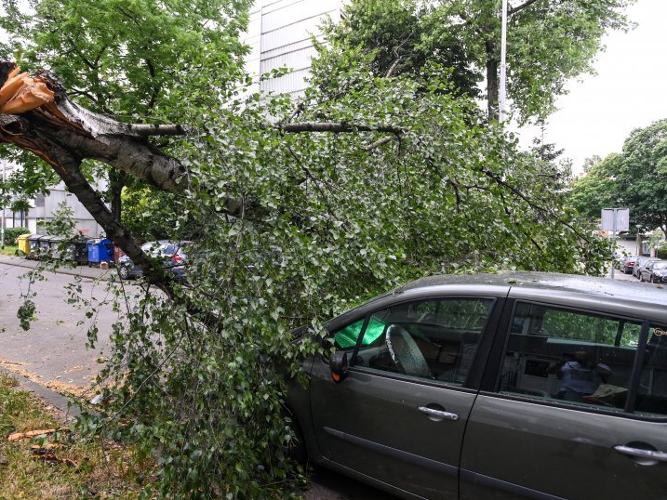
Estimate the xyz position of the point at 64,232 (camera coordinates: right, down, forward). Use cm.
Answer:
(-234, -15, 417)

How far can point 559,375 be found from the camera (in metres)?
2.49

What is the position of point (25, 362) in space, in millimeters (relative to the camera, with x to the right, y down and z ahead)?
(-4274, 1570, 6630)

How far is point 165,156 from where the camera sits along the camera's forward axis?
379 cm

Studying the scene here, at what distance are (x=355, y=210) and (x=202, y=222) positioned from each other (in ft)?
4.11

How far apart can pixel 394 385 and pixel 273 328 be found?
843 mm

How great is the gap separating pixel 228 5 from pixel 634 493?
1015cm

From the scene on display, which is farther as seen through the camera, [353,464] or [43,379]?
[43,379]

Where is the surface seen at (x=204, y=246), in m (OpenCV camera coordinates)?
(-0.87, -0.02, 3.24)

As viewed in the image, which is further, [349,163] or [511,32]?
[511,32]

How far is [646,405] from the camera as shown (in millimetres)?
2243

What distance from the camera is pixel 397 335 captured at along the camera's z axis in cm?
312

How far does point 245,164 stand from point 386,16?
55.9 feet

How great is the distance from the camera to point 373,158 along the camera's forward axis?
4755 mm

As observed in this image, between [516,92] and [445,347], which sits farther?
[516,92]

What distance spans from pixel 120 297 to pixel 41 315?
7302 millimetres

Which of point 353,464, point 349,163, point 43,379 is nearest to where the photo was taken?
point 353,464

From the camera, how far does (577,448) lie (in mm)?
2311

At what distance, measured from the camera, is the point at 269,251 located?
10.0 ft

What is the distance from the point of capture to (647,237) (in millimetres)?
47934

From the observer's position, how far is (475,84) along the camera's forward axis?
1930 cm

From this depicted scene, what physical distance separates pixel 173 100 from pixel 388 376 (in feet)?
9.70

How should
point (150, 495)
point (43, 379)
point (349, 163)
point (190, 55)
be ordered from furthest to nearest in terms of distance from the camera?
point (190, 55) > point (43, 379) > point (349, 163) > point (150, 495)
